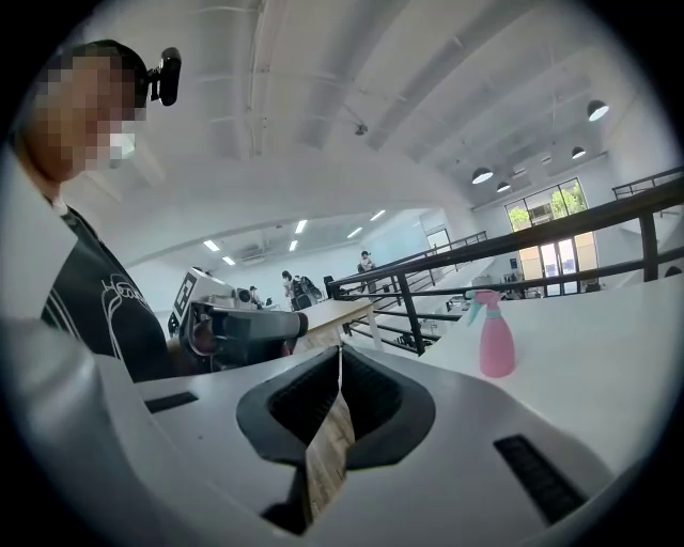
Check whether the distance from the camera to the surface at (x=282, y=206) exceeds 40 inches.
yes
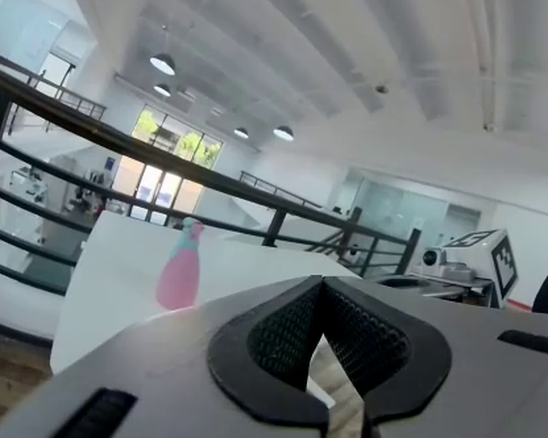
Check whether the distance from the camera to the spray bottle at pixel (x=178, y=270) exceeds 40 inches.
no
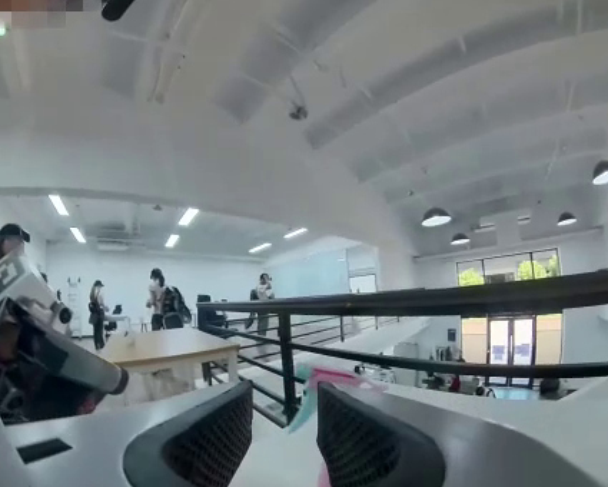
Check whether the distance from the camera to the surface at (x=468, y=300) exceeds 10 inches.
yes
